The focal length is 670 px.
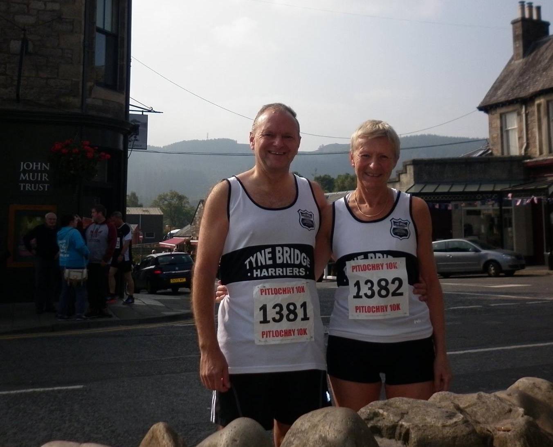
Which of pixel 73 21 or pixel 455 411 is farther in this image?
pixel 73 21

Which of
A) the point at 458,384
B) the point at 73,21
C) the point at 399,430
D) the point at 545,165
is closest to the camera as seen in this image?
the point at 399,430

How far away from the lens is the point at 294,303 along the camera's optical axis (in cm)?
296

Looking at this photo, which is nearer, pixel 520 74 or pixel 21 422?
pixel 21 422

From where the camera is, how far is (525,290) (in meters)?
17.5

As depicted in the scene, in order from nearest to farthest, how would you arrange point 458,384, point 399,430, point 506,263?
point 399,430, point 458,384, point 506,263

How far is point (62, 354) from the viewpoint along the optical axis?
9.03 m

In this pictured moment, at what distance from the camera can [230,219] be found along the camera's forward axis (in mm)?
2977

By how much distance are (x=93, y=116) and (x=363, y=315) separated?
13925 millimetres

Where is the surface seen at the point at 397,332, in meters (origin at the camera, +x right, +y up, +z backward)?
(0.56, -0.50, -3.10)

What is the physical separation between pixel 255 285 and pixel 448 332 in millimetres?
8192

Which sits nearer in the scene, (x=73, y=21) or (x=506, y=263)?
(x=73, y=21)

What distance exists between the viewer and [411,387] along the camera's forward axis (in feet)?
10.2

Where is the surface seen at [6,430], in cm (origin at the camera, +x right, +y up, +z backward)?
(-216, -166, -539)

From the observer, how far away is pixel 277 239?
2.97 m

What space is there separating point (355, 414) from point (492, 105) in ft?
109

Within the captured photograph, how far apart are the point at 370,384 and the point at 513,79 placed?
32988mm

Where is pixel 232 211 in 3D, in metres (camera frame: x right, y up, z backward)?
(-0.19, 0.06, -2.98)

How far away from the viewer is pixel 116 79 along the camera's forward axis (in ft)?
56.6

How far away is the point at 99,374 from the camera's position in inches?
300

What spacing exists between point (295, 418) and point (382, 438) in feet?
1.62

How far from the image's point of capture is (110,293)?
1585 cm

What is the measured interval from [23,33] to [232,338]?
1429cm
